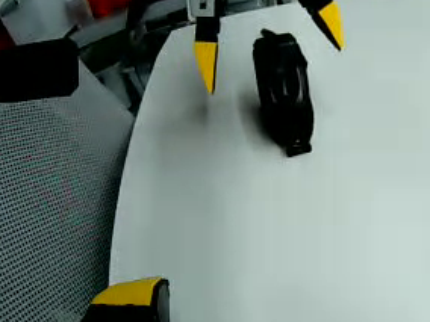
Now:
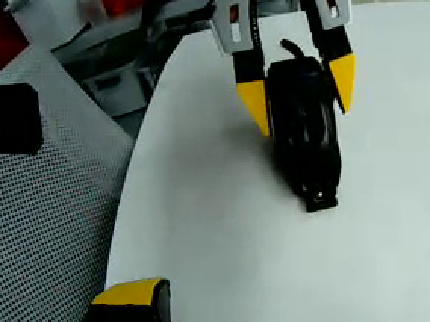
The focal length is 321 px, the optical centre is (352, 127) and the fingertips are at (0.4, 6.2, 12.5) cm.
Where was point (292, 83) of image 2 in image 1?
[273, 50]
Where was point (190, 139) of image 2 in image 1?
[185, 115]
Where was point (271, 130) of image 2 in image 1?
[257, 93]
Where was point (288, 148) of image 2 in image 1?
[271, 106]
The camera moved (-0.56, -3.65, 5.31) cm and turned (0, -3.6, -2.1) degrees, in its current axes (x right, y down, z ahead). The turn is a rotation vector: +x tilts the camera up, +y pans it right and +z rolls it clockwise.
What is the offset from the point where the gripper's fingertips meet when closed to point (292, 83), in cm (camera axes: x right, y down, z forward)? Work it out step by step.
Match in image 1: (273, 50)
Lens distortion: too large to triangulate
Depth by eye: about 20.7 cm
Right of the camera = (x - centre x) * depth / focal length = (292 - 352) * 20.7 / 321 = -3.9 cm
Down from the camera = (y - centre y) * depth / focal length = (83 - 127) * 20.7 / 321 = -2.8 cm
Offset = (right, down, depth) - fingertips = (-3.9, -2.8, 20.7) - (0.4, 6.2, 12.5) = (-4.3, -9.0, 8.2) cm
If I closed now, would that point be between the fingertips? no
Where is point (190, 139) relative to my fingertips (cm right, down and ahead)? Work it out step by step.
Match in image 1: (185, 115)
Lens distortion: too large to triangulate
Depth by eye: about 29.5 cm
Right of the camera: about -16.4 cm
Down from the camera: about 1.3 cm
Offset = (right, down, depth) - fingertips = (-16.4, 1.3, 29.5) - (0.4, 6.2, 12.5) = (-16.8, -4.9, 17.0) cm
If I closed now, would that point be between the fingertips? no
